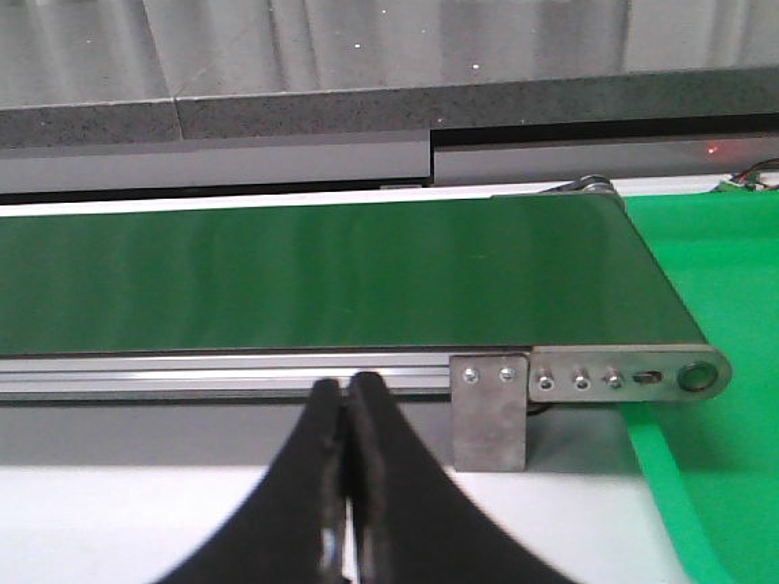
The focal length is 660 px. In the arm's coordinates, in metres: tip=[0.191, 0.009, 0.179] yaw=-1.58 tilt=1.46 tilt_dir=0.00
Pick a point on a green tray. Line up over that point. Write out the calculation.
Green tray: pixel (707, 456)
Going straight down, the gripper lands: below the picture
Gap right in the picture ≈ 0.159 m
Gap up in the picture ≈ 0.149 m
Picture right, in the arm's axes = (cos(yaw), sin(yaw)) = (cos(-1.58), sin(-1.58)) = (-0.009, -1.000)
Picture up, in the arm's axes = (-sin(yaw), cos(yaw)) = (1.000, -0.009)
Move = gap right × picture right + gap up × picture up = 0.159 × (-0.009, -1.000) + 0.149 × (1.000, -0.009) = (0.148, -0.160) m
Goal = tip + move = (0.191, 0.009) + (0.148, -0.160) = (0.339, -0.151) m
Distance to move = √(0.148² + (-0.160)²) = 0.218 m
Already lined up (within 0.02 m)? 0.218 ≥ 0.02, so no
